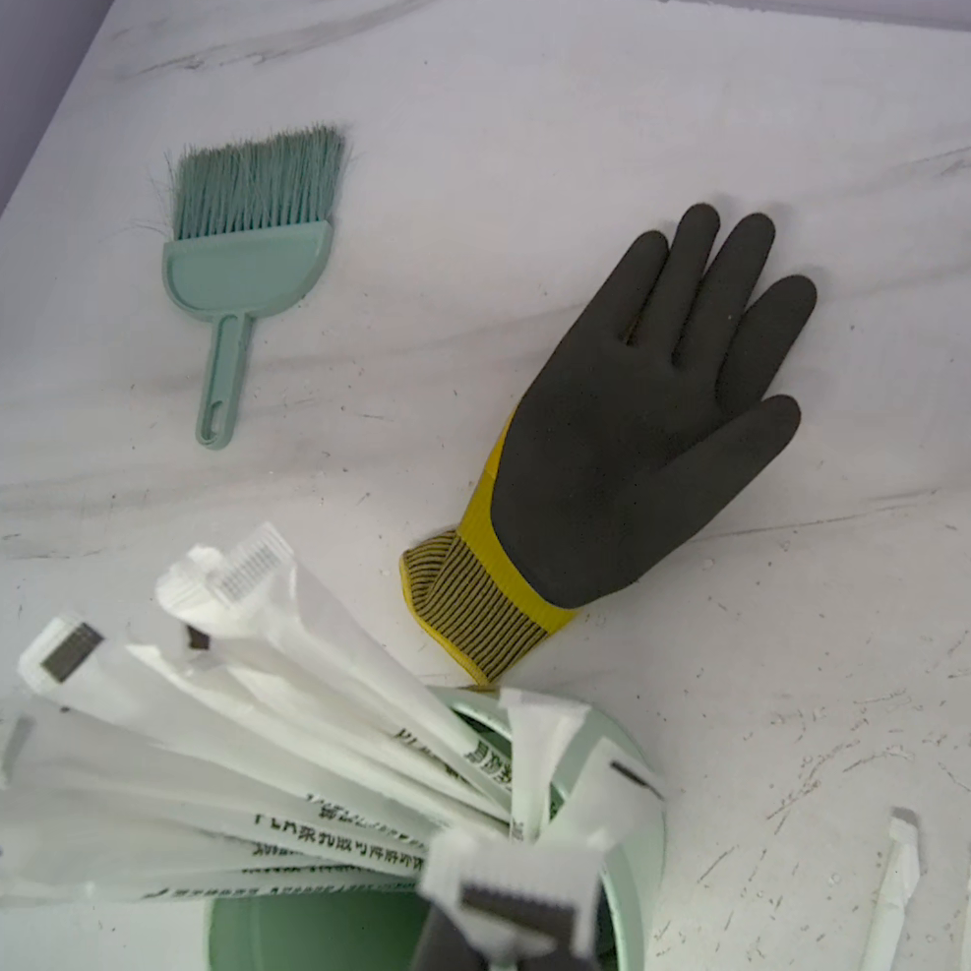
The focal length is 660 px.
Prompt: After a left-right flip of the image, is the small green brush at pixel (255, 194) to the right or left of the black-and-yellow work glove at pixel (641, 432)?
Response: right

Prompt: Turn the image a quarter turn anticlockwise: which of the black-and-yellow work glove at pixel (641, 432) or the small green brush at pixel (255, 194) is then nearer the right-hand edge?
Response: the black-and-yellow work glove

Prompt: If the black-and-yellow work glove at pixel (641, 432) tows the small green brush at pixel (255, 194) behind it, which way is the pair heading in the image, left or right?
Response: right

